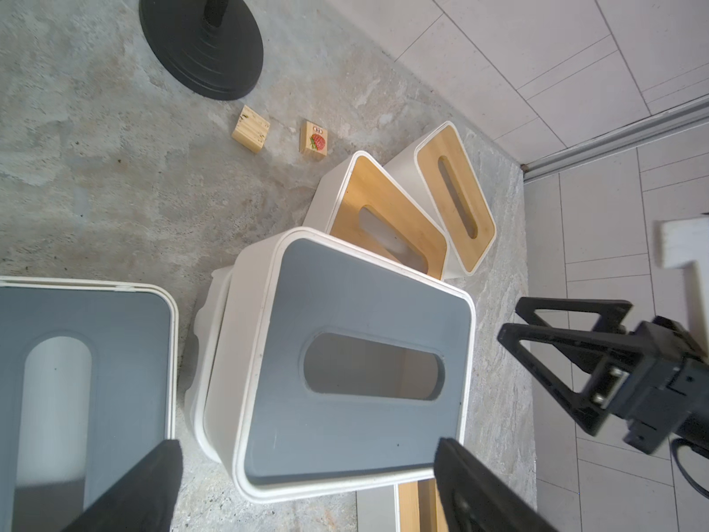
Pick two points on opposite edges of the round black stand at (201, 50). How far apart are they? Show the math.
Physical size ≈ 10.5 cm
Endpoints: (152, 50), (262, 50)
Size in pixels = 262 − 152 = 110 px
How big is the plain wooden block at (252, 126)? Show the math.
Physical size ≈ 3.3 cm
Endpoints: (241, 144), (260, 116)
Size in pixels = √((260 − 241)² + (144 − 116)²) = 34 px
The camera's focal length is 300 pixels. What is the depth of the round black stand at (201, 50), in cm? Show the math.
Depth = focal length × physical size / size in pixels = 300 × 10.5 / 110 = 28.6 cm
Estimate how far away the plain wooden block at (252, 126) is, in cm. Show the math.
Depth = focal length × physical size / size in pixels = 300 × 3.3 / 34 = 29.1 cm
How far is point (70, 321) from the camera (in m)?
0.17
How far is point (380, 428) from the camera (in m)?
0.17
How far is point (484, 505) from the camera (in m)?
0.07
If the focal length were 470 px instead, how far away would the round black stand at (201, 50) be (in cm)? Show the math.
Depth = focal length × physical size / size in pixels = 470 × 10.5 / 110 = 44.9 cm
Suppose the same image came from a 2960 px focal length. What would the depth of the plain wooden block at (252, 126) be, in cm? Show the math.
Depth = focal length × physical size / size in pixels = 2960 × 3.3 / 34 = 287.3 cm
